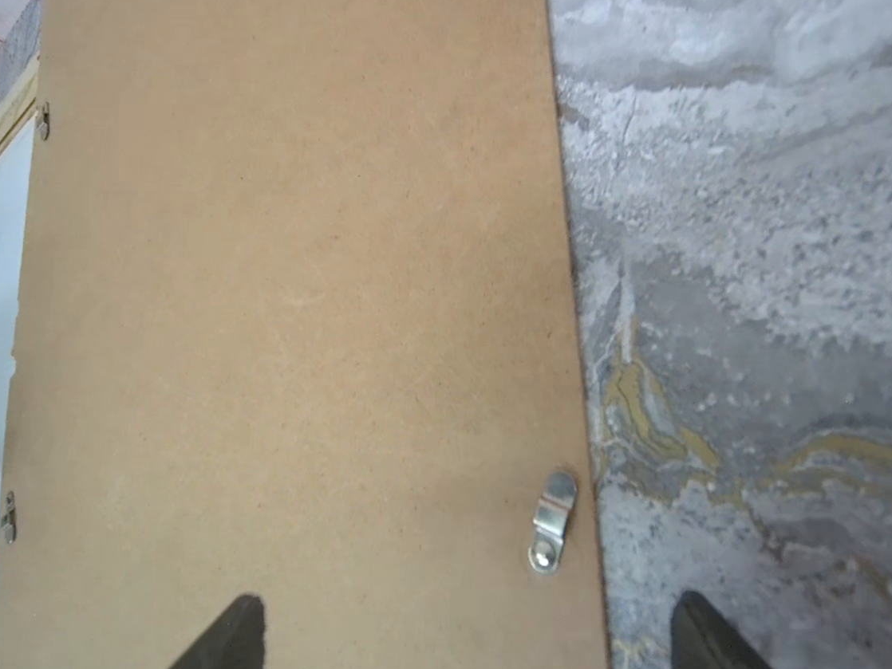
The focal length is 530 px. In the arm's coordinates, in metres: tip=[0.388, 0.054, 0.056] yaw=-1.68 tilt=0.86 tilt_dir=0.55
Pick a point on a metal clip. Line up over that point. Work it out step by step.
Metal clip: at (558, 498)
Spot straight below the gripper: (559, 570)
Offset right in the picture ≈ 0.001 m
Offset up in the picture ≈ 0.016 m
Picture right, in the arm's axes = (cos(yaw), sin(yaw)) = (cos(-1.68), sin(-1.68)) = (-0.109, -0.994)
Picture up, in the arm's axes = (-sin(yaw), cos(yaw)) = (0.994, -0.109)
Move = offset right × picture right + offset up × picture up = 0.001 × (-0.109, -0.994) + 0.016 × (0.994, -0.109) = (0.016, -0.003) m
New position = tip + move = (0.388, 0.054) + (0.016, -0.003) = (0.404, 0.051) m
Distance to move = √(0.016² + (-0.003)²) = 0.016 m
Already lined up (within 0.02 m)? 0.016 < 0.02, so yes
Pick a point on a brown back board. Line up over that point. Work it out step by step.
Brown back board: at (297, 419)
Spot straight below the gripper: (559, 570)
Offset right in the picture ≈ -0.088 m
Offset up in the picture ≈ 0.034 m
Picture right, in the arm's axes = (cos(yaw), sin(yaw)) = (cos(-1.68), sin(-1.68)) = (-0.109, -0.994)
Picture up, in the arm's axes = (-sin(yaw), cos(yaw)) = (0.994, -0.109)
Move = offset right × picture right + offset up × picture up = -0.088 × (-0.109, -0.994) + 0.034 × (0.994, -0.109) = (0.043, 0.084) m
New position = tip + move = (0.388, 0.054) + (0.043, 0.084) = (0.431, 0.138) m
Distance to move = √(0.043² + 0.084²) = 0.094 m
Already lined up (within 0.02 m)? 0.094 ≥ 0.02, so no
